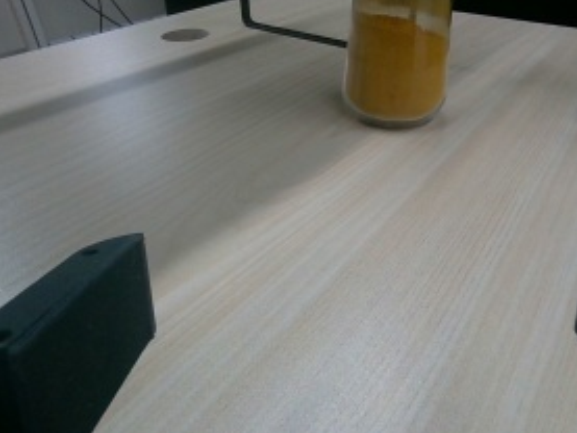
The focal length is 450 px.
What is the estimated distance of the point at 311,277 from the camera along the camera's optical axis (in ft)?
0.690

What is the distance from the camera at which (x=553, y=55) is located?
0.457 m

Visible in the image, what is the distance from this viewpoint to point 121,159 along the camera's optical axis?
309 mm

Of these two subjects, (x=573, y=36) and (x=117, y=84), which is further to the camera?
(x=573, y=36)

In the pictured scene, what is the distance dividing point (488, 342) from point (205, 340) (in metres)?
0.114

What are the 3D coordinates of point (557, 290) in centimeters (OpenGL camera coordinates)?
(12.2, -3.4, -19.5)

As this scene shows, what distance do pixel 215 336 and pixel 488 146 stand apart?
0.227 m

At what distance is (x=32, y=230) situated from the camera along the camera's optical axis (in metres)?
0.250

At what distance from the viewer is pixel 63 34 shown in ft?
5.104

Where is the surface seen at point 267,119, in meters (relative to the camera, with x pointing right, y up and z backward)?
(-0.015, 0.075, -0.351)

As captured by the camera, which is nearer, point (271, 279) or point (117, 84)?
point (271, 279)

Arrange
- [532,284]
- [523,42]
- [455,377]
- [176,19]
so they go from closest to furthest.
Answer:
1. [455,377]
2. [532,284]
3. [523,42]
4. [176,19]

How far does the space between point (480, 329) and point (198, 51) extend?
0.422m

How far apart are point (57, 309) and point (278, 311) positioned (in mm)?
134

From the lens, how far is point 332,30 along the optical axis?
55.2 centimetres

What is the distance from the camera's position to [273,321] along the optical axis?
0.191 m

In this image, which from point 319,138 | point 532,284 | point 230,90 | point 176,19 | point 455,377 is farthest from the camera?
point 176,19

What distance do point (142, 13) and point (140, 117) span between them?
1583 mm

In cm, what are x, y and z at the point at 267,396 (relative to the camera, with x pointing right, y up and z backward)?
(-0.7, -6.5, -16.3)

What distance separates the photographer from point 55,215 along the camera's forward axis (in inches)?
10.22

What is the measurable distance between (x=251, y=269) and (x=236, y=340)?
0.041 meters

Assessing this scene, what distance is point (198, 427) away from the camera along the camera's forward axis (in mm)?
156
